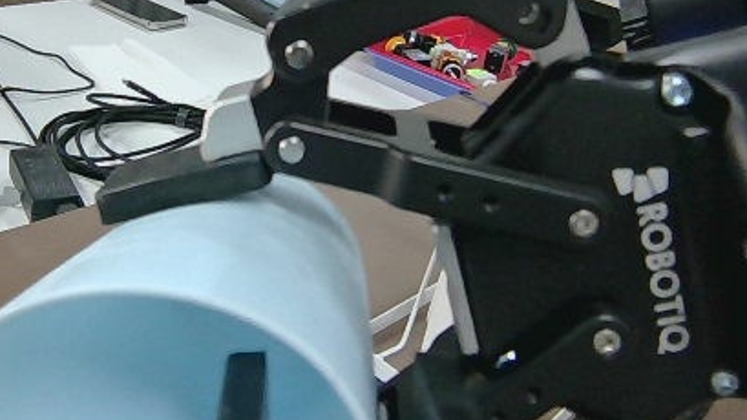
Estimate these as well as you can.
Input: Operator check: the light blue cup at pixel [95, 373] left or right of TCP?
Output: Left.
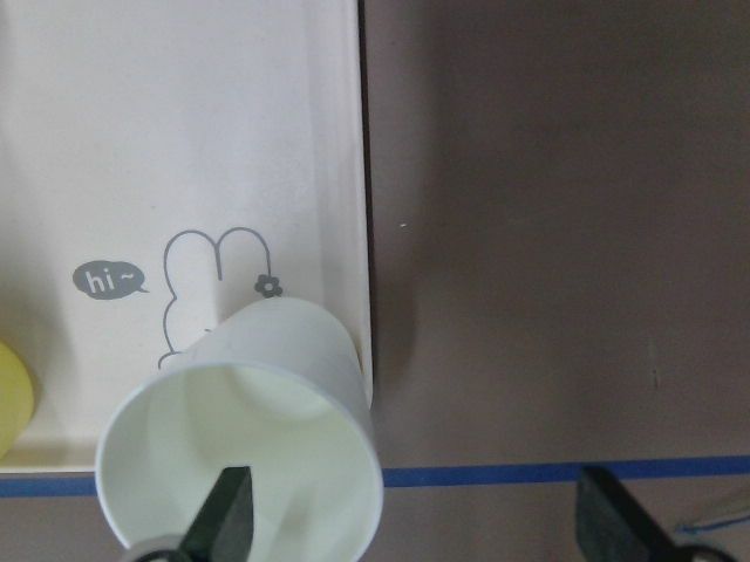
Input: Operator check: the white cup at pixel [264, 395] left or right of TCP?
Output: Left.
